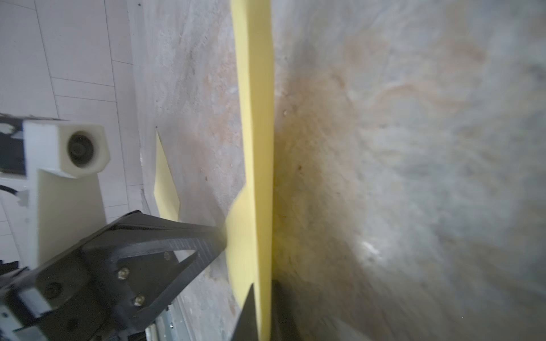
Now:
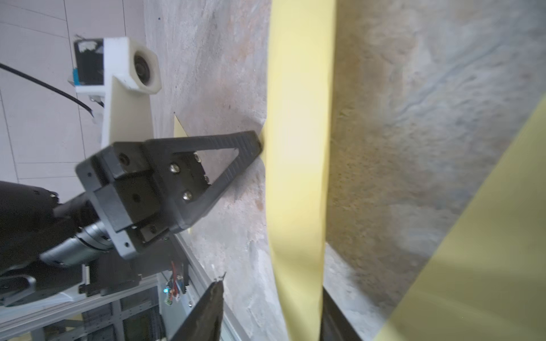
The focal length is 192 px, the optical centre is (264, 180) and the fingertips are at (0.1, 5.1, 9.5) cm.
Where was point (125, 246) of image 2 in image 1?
out of view
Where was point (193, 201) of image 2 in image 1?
[145, 306]
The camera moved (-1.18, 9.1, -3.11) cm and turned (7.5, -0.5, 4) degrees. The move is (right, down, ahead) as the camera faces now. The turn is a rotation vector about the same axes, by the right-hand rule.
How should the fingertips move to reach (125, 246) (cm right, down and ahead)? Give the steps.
In image 1: out of view, so can't triangulate
Depth by eye ≈ 12.5 cm
Right of the camera ≈ -9.1 cm
Down from the camera ≈ 4.0 cm
From the fingertips = (right, down, depth) − fingertips = (-9.1, 4.0, 12.5) − (0.1, 5.1, 9.5) = (-9.2, -1.1, 3.0) cm
If I closed now, would that point be between the fingertips? no
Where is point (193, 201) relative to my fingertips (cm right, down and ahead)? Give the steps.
In image 1: (145, 306)
Lens distortion: small
With the camera's turn undone = (145, 306) rotated by (-7.5, 0.5, -4) degrees = (146, 354)
Disparity in y = 354 − 201 = 153 px
Pixels from centre = 354 − 180 = 174 px
Depth = (focal length × move down − pixels from centre × move ahead) / disparity = (192 × 9.1 − 174 × (-3.11)) / 153 = (1747.2 − (-541.14)) / 153 = 2288.34 / 153 = 15.0 cm
Right of the camera ≈ -5.6 cm
Down from the camera ≈ 1.5 cm
From the fingertips = (right, down, depth) − fingertips = (-5.6, 1.5, 15.0) − (0.1, 5.1, 9.5) = (-5.7, -3.6, 5.5) cm
If I closed now, would that point be between the fingertips? no
